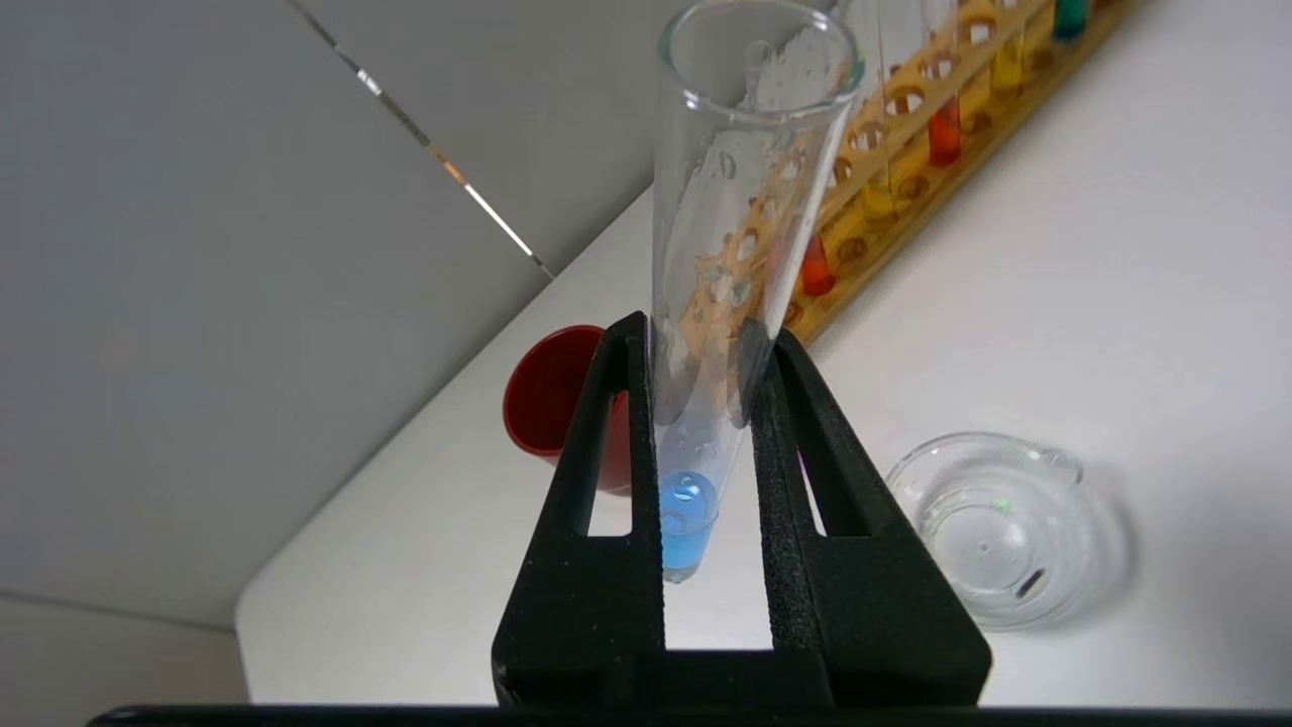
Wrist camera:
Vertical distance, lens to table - 36.5cm
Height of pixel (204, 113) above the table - 25.6cm
